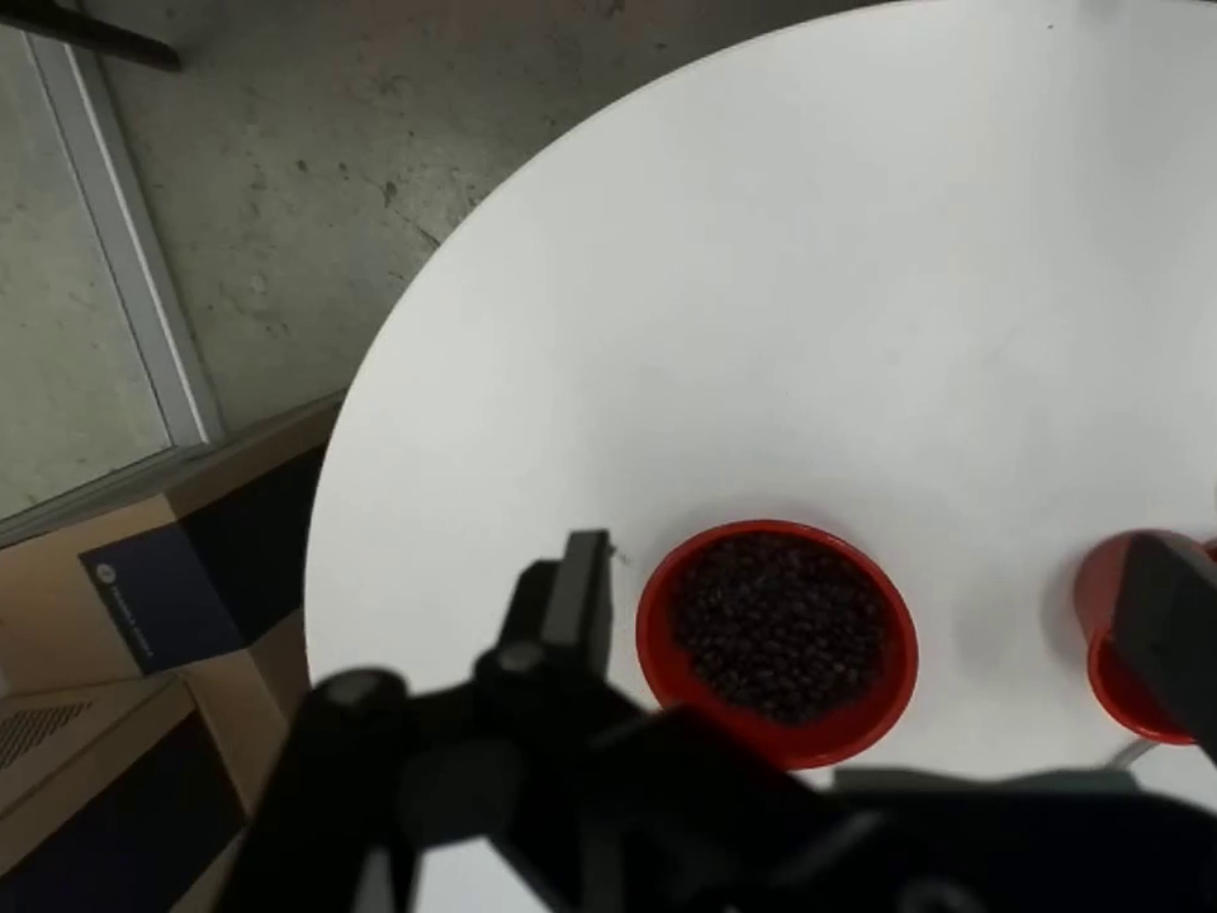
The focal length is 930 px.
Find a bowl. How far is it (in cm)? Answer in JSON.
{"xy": [817, 743], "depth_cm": 54.7}
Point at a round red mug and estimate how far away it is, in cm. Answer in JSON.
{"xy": [1126, 708], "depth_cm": 47.5}
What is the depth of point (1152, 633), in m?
0.15
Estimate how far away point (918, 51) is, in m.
0.47
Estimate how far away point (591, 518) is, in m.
0.60
